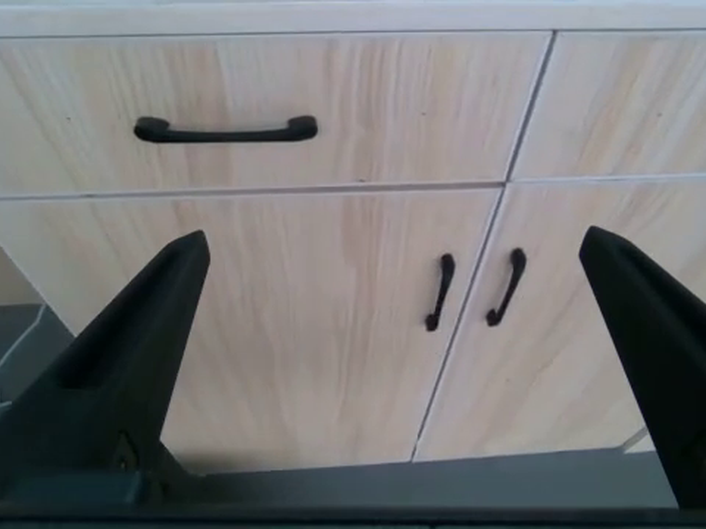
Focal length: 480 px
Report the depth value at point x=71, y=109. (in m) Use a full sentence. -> The camera's distance to point x=71, y=109 comes out to 0.35 metres.
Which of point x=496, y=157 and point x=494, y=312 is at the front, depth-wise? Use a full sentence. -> In the comparison between point x=496, y=157 and point x=494, y=312, the closer to the camera is point x=496, y=157.
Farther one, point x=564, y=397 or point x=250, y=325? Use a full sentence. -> Comparing point x=564, y=397 with point x=250, y=325, the object at greater depth is point x=564, y=397.
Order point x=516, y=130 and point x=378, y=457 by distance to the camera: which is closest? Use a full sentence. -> From the camera's viewpoint, the closer of point x=516, y=130 and point x=378, y=457 is point x=516, y=130.
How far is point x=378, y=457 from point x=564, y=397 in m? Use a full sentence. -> Going straight from point x=378, y=457 to point x=564, y=397 covers 0.43 metres.
